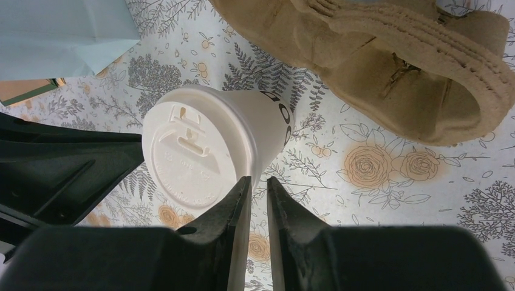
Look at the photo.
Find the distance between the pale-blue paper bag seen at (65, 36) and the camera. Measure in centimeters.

That's 24.6 cm.

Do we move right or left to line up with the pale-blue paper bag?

It's left for the pale-blue paper bag.

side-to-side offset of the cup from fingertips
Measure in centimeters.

Just about 2.3 cm left.

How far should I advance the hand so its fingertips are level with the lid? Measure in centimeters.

1.8 cm in the pointing direction.

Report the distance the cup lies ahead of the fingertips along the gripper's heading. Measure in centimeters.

Something like 1.8 cm.

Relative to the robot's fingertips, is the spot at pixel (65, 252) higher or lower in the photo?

The spot at pixel (65, 252) is lower in the photo.

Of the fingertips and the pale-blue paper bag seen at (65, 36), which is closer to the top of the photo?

The pale-blue paper bag seen at (65, 36) is nearer the top of the photo than the fingertips.

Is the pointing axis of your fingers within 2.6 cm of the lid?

No.

